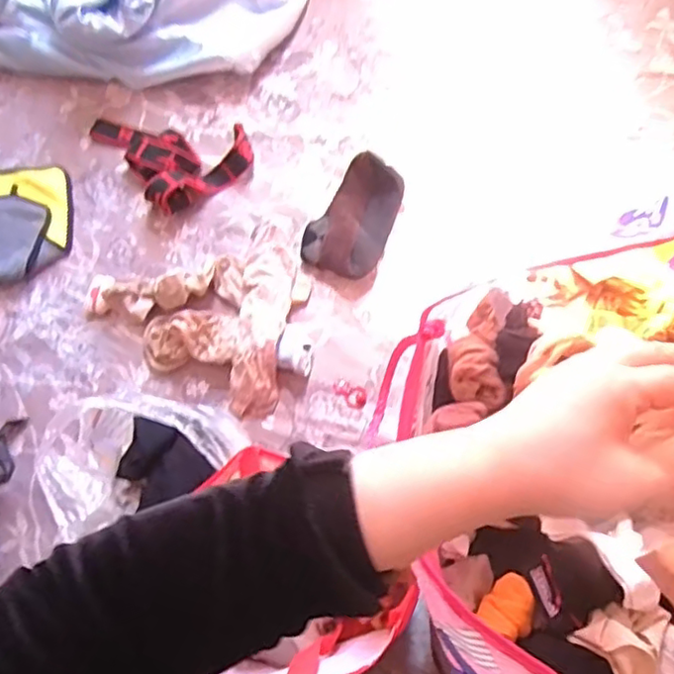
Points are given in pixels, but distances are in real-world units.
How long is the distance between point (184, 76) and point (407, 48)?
377mm

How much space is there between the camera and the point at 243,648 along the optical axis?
0.975ft

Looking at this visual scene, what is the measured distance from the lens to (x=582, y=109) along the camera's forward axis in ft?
3.408

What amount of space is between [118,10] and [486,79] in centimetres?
59.8

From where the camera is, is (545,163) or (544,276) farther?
(545,163)

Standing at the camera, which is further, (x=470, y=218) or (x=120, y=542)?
(x=470, y=218)

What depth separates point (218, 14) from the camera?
3.569 ft

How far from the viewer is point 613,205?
934mm

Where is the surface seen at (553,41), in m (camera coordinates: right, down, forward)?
(0.376, -0.512, 1.091)

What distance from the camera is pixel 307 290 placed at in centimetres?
94.4

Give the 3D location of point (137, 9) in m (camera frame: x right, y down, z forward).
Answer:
(-0.310, -0.509, 1.016)

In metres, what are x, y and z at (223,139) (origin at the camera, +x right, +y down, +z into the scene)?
(-0.187, -0.326, 1.066)

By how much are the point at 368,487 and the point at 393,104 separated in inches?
35.24

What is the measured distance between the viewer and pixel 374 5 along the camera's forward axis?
1.113 metres

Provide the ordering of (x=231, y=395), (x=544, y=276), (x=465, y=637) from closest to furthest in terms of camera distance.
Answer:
(x=465, y=637) < (x=544, y=276) < (x=231, y=395)

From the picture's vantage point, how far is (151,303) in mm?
952

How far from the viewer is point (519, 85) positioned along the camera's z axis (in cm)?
106.4

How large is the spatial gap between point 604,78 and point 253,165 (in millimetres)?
606

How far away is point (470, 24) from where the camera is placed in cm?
110.2

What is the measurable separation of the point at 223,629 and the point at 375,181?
793mm

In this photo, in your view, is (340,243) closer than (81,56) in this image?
Yes

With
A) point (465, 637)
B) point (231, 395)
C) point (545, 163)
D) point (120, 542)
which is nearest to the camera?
point (120, 542)

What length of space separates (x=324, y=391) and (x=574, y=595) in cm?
43.4
